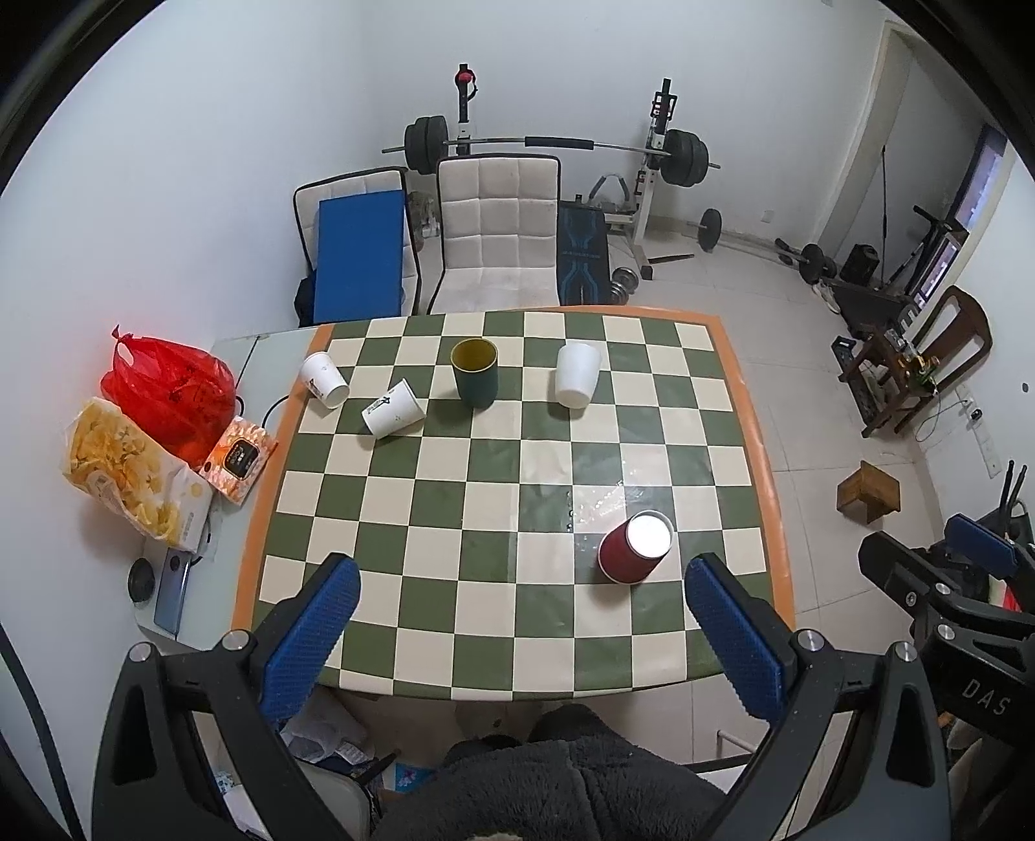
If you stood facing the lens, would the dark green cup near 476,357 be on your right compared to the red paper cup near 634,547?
Yes.
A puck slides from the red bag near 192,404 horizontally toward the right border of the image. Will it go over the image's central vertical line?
Yes.
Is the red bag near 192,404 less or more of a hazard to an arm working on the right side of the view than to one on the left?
Less.
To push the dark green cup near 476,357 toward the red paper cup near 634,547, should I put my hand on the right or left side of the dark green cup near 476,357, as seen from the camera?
Left.
